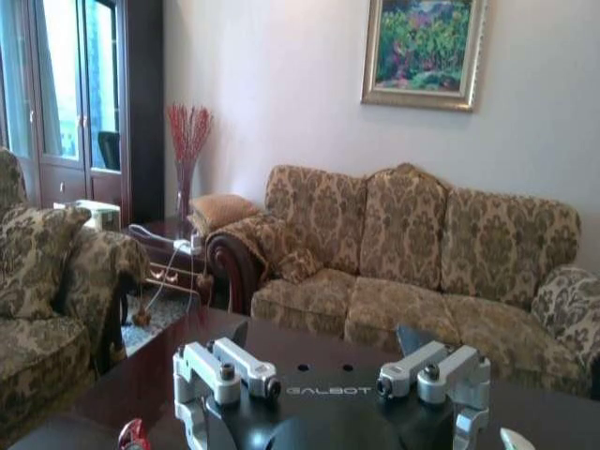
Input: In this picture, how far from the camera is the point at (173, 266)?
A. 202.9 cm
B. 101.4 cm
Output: A
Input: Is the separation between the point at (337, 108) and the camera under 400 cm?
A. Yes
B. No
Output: A
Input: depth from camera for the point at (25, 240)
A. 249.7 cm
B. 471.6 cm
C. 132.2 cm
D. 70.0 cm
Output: C
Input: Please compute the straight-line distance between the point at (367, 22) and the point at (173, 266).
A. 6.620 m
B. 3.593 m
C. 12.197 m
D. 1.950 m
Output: D
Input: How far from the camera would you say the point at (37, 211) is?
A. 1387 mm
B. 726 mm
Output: A
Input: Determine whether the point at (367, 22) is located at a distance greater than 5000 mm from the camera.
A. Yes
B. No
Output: B
